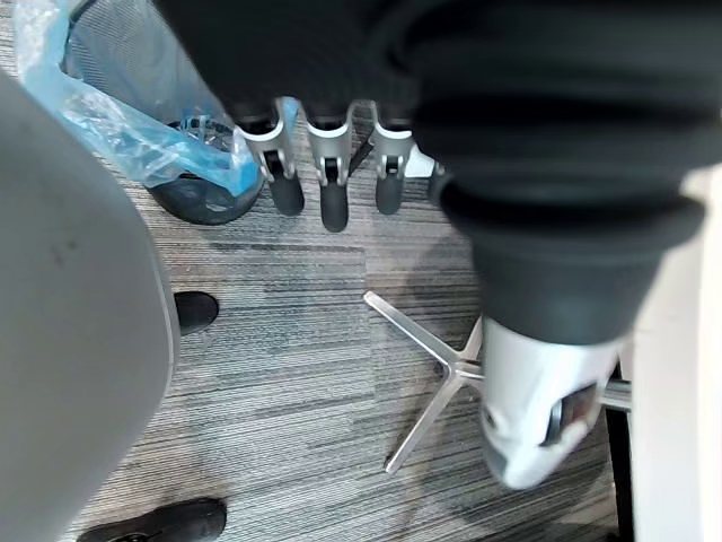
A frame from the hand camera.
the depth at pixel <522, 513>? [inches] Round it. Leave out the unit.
28

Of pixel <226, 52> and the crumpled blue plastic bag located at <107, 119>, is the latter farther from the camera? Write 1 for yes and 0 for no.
1

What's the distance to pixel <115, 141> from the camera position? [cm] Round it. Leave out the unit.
25

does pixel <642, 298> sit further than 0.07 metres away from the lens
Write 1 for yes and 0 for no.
0

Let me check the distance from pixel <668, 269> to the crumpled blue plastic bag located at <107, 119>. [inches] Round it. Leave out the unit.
14

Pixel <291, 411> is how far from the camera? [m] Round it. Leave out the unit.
0.58

